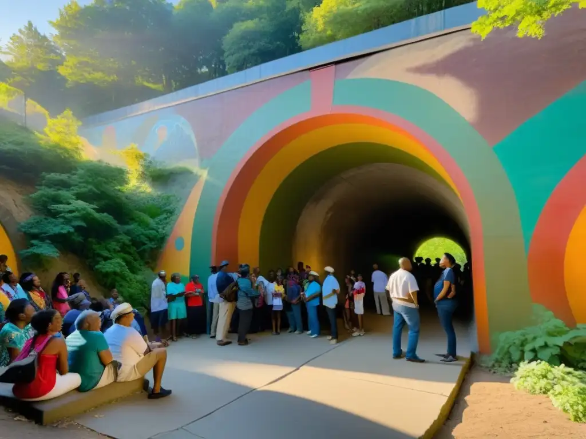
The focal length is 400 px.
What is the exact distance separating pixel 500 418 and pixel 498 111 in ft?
15.1

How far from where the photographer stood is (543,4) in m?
4.16

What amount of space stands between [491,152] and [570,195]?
1271 mm

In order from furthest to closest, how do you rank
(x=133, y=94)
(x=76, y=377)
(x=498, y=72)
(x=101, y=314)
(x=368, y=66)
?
1. (x=133, y=94)
2. (x=368, y=66)
3. (x=498, y=72)
4. (x=101, y=314)
5. (x=76, y=377)

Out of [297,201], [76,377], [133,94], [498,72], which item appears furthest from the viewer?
[133,94]

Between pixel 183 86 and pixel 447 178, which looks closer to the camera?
pixel 447 178

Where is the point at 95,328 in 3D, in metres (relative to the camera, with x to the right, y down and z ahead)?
(-2.00, 1.11, 4.06)

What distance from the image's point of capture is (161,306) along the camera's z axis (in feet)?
26.4

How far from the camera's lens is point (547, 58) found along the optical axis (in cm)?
622

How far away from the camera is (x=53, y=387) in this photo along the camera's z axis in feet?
12.0

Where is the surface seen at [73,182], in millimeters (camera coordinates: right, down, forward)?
(-4831, -825, 8844)

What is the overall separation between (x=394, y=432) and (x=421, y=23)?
6872 mm

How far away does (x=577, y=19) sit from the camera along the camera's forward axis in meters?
6.09

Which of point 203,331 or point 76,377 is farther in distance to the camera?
point 203,331

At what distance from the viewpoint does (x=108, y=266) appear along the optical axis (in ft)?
28.0

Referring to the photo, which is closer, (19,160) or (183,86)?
(19,160)

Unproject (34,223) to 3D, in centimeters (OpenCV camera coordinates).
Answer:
(-515, 7, 799)

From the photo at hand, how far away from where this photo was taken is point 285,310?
9.40m

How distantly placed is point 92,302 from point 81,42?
21124 mm

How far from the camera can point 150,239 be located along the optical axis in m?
9.75

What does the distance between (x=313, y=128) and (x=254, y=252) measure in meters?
3.32

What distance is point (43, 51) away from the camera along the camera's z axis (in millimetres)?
20938

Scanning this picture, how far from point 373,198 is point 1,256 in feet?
32.4
